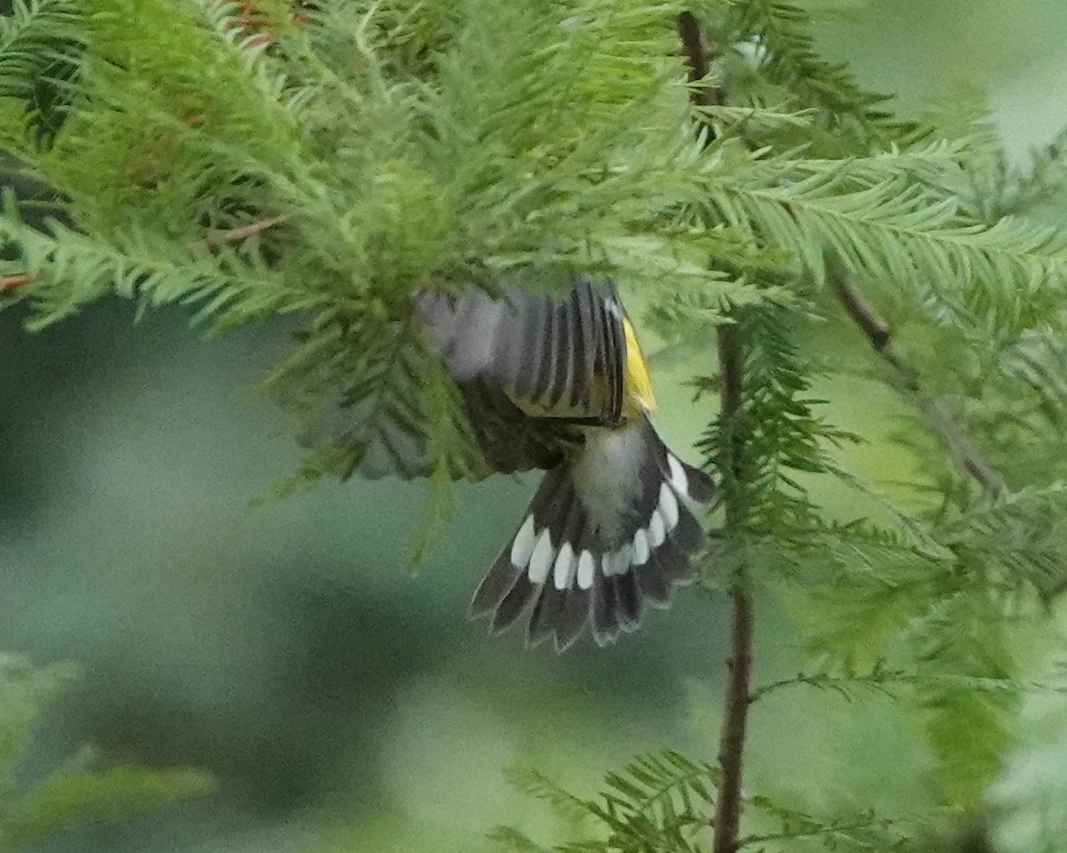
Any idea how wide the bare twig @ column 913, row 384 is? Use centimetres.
About 0.3 centimetres.
